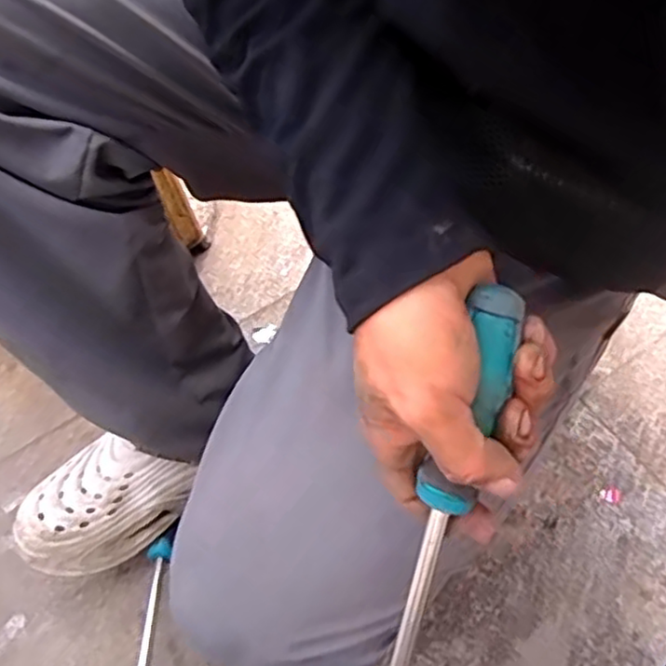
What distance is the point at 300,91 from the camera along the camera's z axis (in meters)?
0.287

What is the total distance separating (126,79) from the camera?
16.14 inches

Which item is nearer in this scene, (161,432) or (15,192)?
(15,192)

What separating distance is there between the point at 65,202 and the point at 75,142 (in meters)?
0.048

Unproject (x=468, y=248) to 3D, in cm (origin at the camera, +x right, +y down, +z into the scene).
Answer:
(5.8, -3.8, 29.3)

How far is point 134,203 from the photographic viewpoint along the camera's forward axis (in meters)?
0.472

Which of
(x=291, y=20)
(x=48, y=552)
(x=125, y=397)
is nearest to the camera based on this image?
(x=291, y=20)

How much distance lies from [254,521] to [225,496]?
0.032 metres

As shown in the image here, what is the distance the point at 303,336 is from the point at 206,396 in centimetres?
18.6

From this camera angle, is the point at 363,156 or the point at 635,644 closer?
the point at 363,156

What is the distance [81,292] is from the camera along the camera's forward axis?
19.51 inches

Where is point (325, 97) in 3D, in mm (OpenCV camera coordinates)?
(-3, -103, 285)

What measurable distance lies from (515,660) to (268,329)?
1.368 ft

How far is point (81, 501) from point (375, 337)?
0.450 metres

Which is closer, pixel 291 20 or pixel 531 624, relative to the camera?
pixel 291 20

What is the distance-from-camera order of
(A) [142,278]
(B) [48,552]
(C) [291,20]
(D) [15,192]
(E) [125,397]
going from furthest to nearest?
(B) [48,552] > (E) [125,397] > (A) [142,278] > (D) [15,192] > (C) [291,20]

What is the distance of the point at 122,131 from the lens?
16.73 inches

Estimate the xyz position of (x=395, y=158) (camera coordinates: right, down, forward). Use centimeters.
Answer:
(2.7, -7.7, 28.9)

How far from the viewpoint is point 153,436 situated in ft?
1.932

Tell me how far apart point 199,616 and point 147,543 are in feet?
0.803

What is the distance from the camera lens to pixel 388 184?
287 mm

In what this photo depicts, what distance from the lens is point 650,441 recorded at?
72.4cm

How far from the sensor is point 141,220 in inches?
18.31
